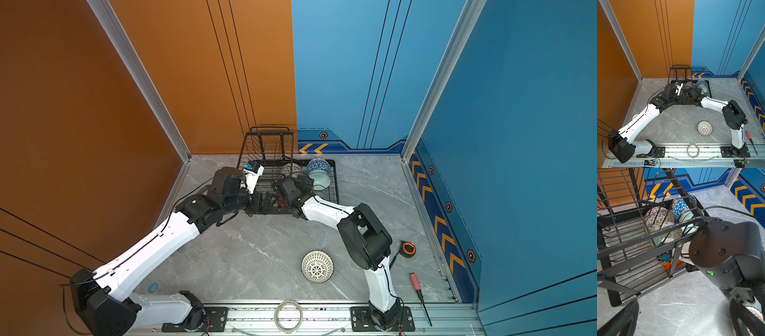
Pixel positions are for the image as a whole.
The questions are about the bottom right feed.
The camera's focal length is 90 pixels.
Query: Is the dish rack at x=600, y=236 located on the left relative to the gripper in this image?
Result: yes
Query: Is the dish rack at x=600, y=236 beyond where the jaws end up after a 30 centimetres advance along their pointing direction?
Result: no
